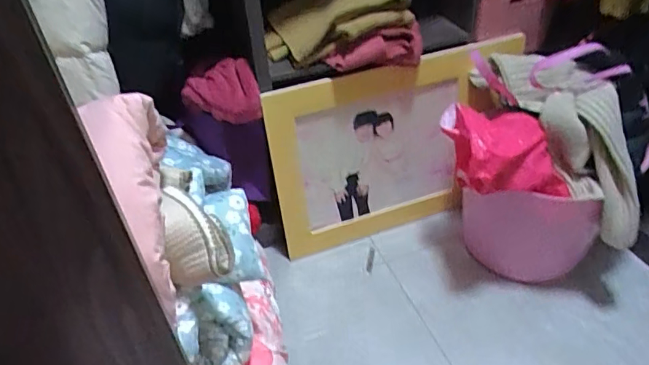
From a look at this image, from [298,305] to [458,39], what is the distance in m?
0.852

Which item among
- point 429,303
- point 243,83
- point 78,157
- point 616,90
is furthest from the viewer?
point 429,303

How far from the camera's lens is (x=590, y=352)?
3.991 ft

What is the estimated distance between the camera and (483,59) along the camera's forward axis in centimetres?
131.7

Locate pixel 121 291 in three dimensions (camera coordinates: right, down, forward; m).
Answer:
(-0.211, 0.114, 0.503)

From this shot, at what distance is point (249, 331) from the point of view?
779mm

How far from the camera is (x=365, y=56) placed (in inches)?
47.10

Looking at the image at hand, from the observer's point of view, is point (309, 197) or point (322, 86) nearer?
point (322, 86)

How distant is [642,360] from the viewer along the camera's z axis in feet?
3.943

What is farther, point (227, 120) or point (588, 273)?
point (588, 273)

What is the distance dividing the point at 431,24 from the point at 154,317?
38.32 inches

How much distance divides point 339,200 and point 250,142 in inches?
12.92

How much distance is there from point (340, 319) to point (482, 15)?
35.73 inches

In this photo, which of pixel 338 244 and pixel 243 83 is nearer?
pixel 243 83

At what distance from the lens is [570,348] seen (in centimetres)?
122.8

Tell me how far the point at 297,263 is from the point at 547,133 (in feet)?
2.520

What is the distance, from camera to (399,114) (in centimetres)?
135.7

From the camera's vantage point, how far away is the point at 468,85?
1.341 metres

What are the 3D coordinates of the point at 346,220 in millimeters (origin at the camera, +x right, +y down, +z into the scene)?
(66, 115, 1468)

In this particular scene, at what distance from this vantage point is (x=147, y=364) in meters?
0.598

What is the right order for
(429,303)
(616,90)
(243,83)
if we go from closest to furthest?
(616,90)
(243,83)
(429,303)

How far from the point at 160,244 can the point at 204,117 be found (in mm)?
704

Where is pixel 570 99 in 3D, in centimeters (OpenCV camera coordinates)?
(56.3, -19.1, 110.7)
